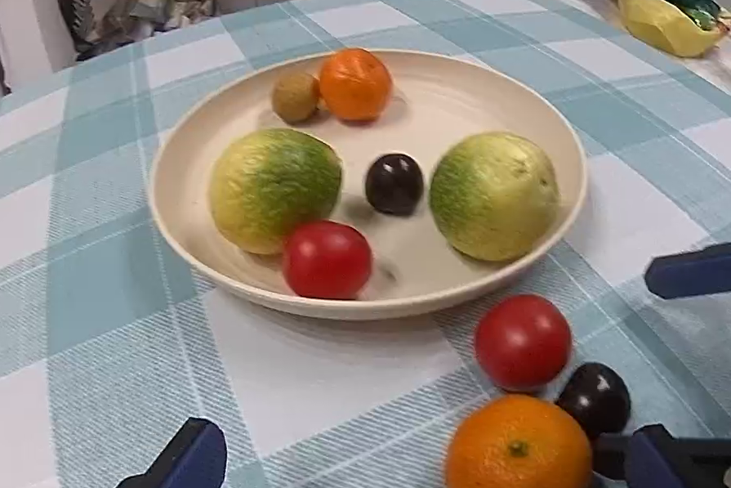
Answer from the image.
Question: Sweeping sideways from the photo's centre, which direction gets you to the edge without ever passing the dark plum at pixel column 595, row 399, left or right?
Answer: left

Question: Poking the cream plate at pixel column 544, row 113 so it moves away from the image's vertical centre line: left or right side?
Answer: left

